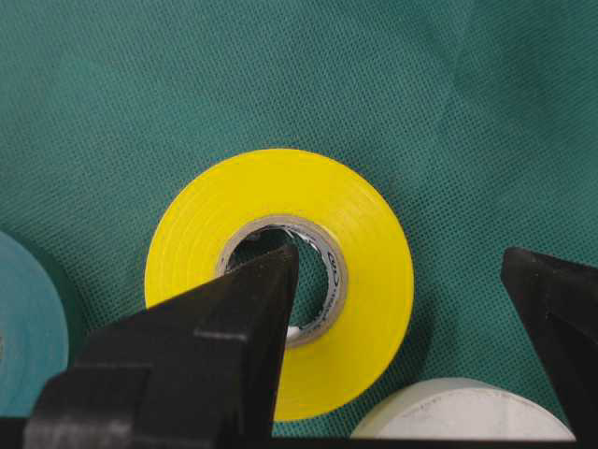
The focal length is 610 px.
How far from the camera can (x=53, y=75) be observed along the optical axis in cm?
17.7

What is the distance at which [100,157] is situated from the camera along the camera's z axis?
177 mm

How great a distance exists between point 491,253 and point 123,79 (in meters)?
0.123

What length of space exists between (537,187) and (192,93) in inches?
4.36

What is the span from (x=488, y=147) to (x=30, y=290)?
0.458 ft

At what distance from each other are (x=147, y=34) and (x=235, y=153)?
4.4 cm

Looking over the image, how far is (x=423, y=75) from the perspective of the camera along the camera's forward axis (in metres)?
0.189

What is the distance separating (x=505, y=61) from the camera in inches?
7.59

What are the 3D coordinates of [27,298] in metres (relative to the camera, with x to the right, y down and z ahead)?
(-0.069, 0.017, 0.157)

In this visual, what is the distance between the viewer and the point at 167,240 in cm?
15.8

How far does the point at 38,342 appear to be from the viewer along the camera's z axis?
157 millimetres

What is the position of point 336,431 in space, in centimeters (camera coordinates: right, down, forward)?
(1.2, 5.9, 18.0)

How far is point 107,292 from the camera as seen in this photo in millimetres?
175

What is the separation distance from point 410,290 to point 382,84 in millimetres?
66

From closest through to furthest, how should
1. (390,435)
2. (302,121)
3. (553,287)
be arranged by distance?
(553,287)
(390,435)
(302,121)

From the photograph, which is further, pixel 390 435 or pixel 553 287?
pixel 390 435

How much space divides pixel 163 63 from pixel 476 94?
97 millimetres

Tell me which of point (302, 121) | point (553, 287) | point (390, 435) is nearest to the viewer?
point (553, 287)

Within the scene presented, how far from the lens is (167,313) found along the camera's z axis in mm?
96

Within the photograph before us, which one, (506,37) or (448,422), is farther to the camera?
(506,37)

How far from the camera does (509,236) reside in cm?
18.9

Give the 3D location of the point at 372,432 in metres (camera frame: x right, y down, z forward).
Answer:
(0.021, 0.054, 0.164)
